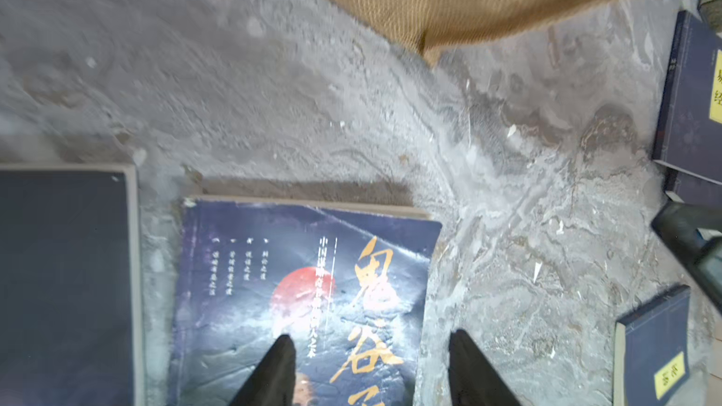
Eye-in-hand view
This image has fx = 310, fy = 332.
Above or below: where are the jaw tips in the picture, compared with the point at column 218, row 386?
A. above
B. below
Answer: A. above
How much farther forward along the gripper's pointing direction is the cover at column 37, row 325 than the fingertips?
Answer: 25 millimetres
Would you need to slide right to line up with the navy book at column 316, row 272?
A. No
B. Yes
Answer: A. No
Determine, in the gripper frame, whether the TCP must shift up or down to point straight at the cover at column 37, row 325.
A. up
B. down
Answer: B. down
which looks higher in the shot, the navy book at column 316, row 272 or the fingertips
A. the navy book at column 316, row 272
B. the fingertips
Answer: A. the navy book at column 316, row 272
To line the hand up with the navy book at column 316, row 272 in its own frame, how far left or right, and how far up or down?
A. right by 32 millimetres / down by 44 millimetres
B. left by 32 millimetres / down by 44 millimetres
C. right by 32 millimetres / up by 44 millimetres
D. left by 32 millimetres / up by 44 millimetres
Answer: B. left by 32 millimetres / down by 44 millimetres
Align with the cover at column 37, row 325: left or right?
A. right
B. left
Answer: B. left
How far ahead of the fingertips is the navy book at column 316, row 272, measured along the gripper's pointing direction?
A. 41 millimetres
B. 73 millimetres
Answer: B. 73 millimetres
